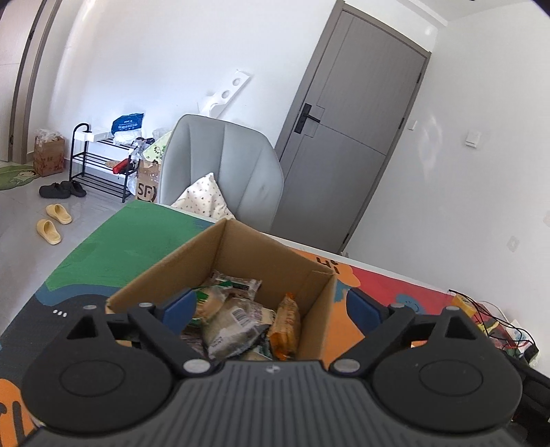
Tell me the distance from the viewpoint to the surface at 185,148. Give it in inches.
approximately 28.5 inches
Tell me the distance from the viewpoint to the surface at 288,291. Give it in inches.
approximately 12.2 inches
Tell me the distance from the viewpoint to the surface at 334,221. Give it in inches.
approximately 79.8 inches
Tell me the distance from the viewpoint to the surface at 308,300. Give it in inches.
approximately 12.0 inches
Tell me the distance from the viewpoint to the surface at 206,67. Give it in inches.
approximately 58.4 inches
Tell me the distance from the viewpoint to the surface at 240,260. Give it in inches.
approximately 12.4 inches
